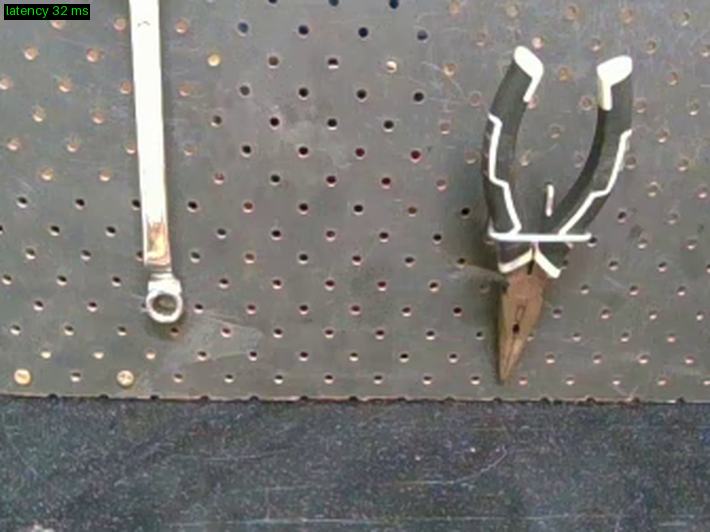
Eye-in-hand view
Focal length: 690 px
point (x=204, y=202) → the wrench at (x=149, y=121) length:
4.4 centimetres
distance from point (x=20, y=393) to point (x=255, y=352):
12.5 centimetres
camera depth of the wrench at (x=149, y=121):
30.2 centimetres
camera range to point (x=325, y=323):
34.8 centimetres
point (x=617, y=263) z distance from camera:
34.1 centimetres
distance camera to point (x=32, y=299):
34.1 centimetres
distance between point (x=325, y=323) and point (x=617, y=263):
15.0 centimetres
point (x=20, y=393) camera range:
35.7 centimetres
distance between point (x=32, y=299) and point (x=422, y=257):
19.3 centimetres
